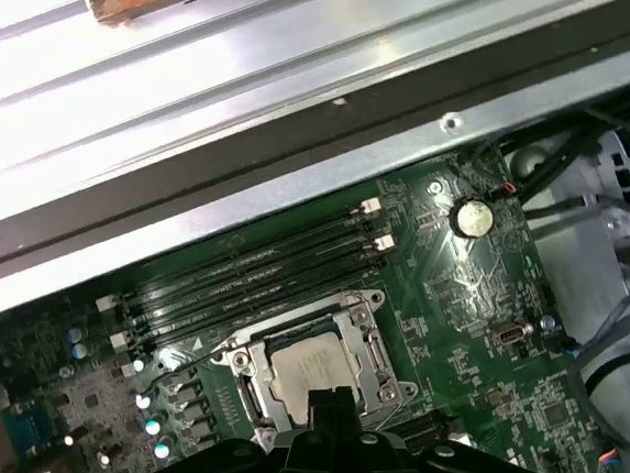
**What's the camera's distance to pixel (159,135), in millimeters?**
267 mm

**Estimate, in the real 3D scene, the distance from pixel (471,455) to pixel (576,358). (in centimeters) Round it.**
16 cm

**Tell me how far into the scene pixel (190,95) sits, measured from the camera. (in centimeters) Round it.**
27 cm

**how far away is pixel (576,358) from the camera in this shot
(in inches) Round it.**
9 in

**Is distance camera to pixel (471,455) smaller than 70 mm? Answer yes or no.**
No

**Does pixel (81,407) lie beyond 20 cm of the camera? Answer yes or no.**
Yes

